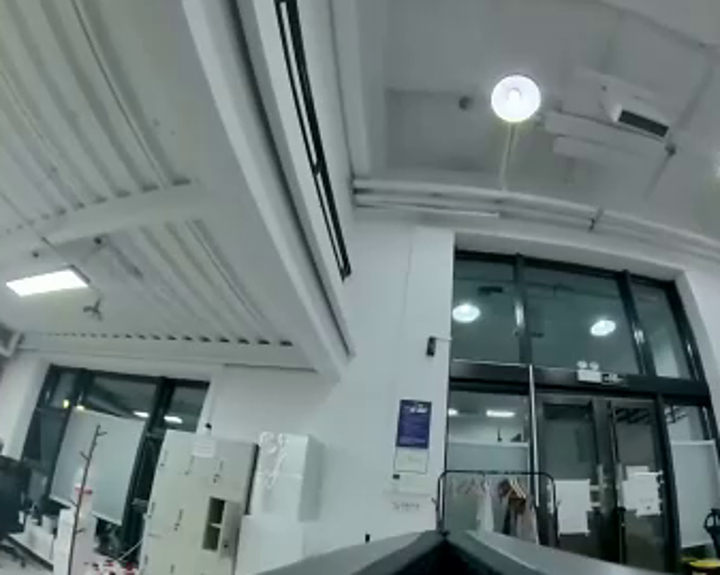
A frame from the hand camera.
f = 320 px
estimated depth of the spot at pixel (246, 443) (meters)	2.31
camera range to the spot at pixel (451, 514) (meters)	2.16
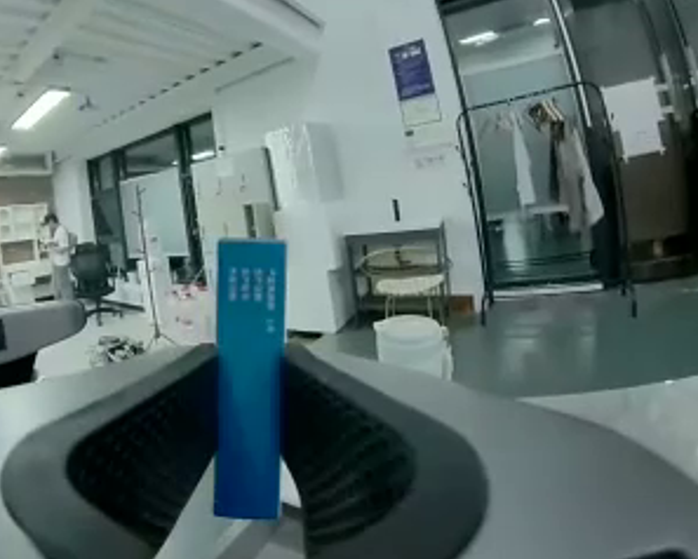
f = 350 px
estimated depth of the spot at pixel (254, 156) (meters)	2.68
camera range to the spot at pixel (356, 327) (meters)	2.83
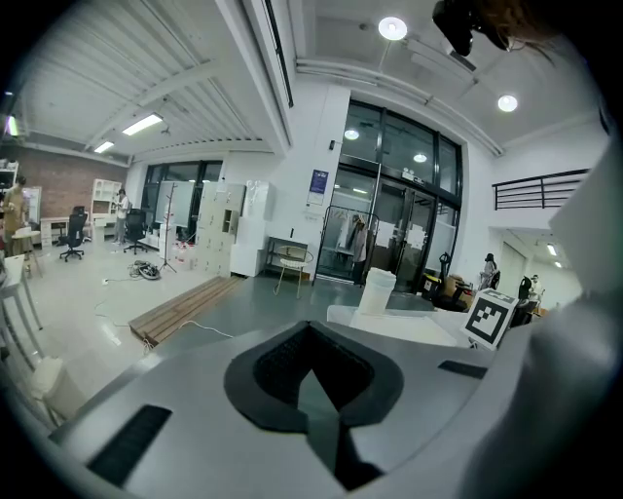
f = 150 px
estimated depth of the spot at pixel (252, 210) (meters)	2.35
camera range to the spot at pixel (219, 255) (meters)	2.40
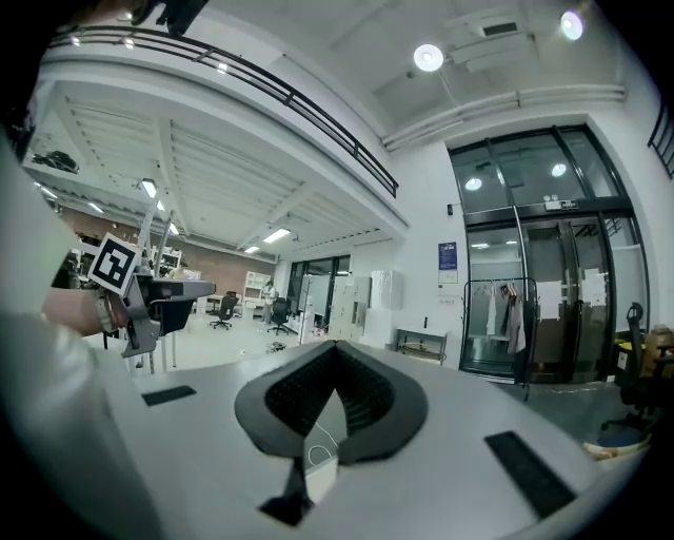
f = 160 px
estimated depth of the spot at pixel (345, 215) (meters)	2.78
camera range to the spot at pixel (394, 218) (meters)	2.47
